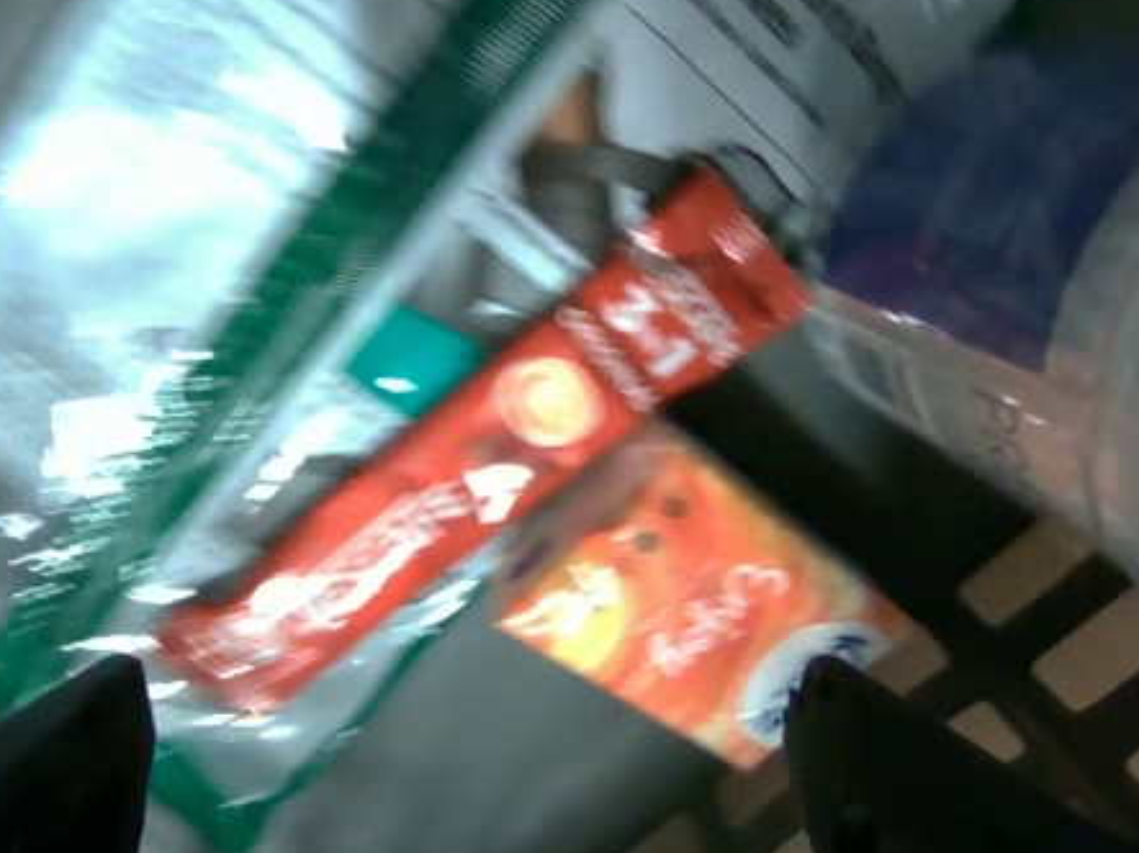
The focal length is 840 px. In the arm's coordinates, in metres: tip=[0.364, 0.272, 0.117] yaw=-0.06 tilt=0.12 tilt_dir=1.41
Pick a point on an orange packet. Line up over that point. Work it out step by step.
Orange packet: at (680, 597)
Where the gripper would land: (457, 450)
Gap right in the picture ≈ 0.042 m
Gap up in the picture ≈ -0.023 m
Picture right, in the arm's axes = (cos(yaw), sin(yaw)) = (cos(-0.06), sin(-0.06)) = (0.998, -0.060)
Picture up, in the arm's axes = (-sin(yaw), cos(yaw)) = (0.060, 0.998)
Move = gap right × picture right + gap up × picture up = 0.042 × (0.998, -0.060) + (-0.023) × (0.060, 0.998) = (0.041, -0.025) m
Goal = tip + move = (0.364, 0.272) + (0.041, -0.025) = (0.405, 0.247) m
Distance to move = √(0.041² + (-0.025)²) = 0.048 m
Lined up before the move (within 0.02 m)? 0.048 ≥ 0.02, so no
